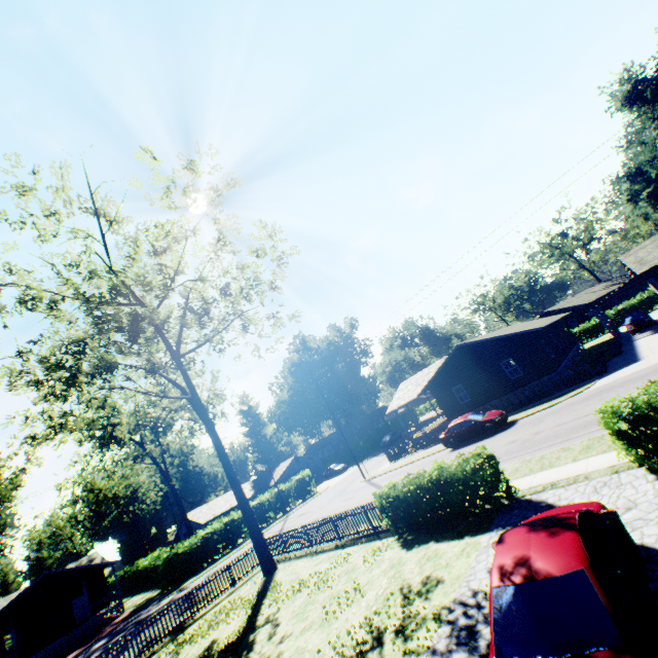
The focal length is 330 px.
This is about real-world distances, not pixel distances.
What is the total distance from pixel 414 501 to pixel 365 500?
38.7 feet

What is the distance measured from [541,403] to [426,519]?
14961 millimetres

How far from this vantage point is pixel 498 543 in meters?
5.59

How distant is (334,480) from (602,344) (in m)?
35.5

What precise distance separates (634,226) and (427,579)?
92.5 m

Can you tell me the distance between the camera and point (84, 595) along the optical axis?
34469 mm

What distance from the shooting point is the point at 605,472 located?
369 inches

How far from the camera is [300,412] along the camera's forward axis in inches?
3009

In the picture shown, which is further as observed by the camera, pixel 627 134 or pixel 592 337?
pixel 627 134

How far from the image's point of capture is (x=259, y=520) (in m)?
37.8

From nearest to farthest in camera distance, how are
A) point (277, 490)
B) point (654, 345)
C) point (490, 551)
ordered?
point (490, 551) < point (654, 345) < point (277, 490)

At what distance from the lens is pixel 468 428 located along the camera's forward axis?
2295 centimetres

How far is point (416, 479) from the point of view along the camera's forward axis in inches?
488

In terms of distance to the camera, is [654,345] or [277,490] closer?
[654,345]

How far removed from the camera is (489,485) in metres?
10.6

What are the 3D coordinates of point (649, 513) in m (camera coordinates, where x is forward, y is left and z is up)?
(6.96, -6.77, -3.90)

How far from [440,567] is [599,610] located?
21.7 feet

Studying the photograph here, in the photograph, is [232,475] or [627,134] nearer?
[232,475]

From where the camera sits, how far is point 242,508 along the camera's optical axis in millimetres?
18906

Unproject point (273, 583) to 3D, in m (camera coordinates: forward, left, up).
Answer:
(15.83, 2.65, -12.24)

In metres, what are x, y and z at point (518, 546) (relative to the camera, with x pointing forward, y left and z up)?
(5.12, -2.95, -3.39)

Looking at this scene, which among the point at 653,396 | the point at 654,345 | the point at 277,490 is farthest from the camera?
the point at 277,490

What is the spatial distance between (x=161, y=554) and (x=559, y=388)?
36.8m
